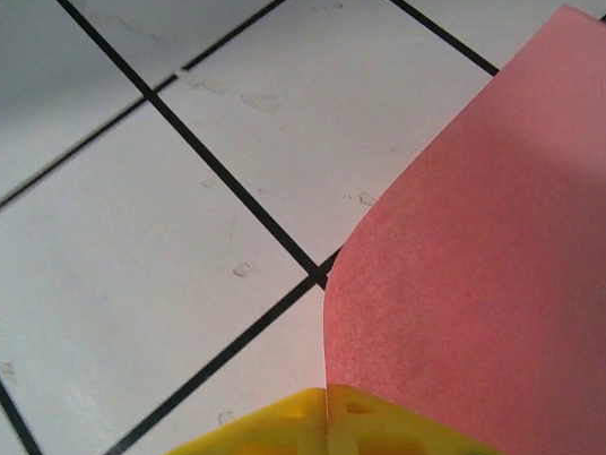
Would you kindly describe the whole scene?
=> A pale surface with crossing black lines fills much of the view, with a few small marks scattered on it. A flat, pinkish-red piece of material with a curved edge covers the right side. Part of a yellow gripper shows at the bottom.
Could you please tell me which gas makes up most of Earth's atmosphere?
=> Nitrogen
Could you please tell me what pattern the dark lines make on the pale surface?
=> A grid of squares
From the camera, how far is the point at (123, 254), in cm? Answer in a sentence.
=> As far as I can tell, the point at (123, 254) is 15.5 centimetres from the camera.
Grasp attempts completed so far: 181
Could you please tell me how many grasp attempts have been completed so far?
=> 181 grasp attempts
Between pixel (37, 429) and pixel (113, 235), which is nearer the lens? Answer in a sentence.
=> Of pixel (113, 235) and pixel (37, 429), the shallower in depth is pixel (37, 429).
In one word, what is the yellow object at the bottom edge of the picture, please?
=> Gripper
